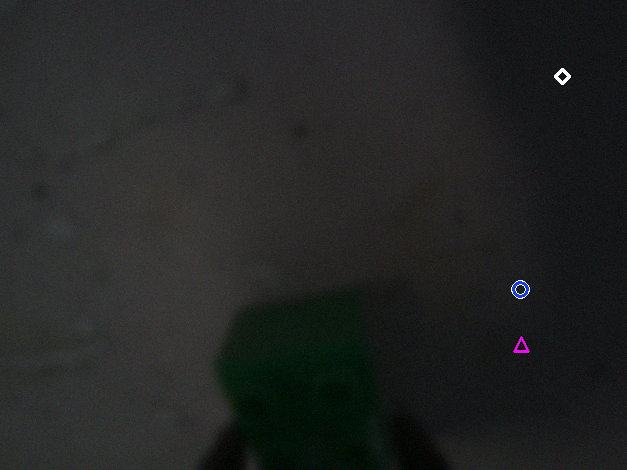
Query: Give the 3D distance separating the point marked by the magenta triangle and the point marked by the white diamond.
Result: Best guess: 60 millimeters.
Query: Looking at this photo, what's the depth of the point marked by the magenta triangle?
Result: The point marked by the magenta triangle sits about 83 millimeters away.
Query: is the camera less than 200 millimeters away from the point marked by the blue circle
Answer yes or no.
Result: yes
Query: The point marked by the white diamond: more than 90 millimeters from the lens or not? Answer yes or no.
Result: no
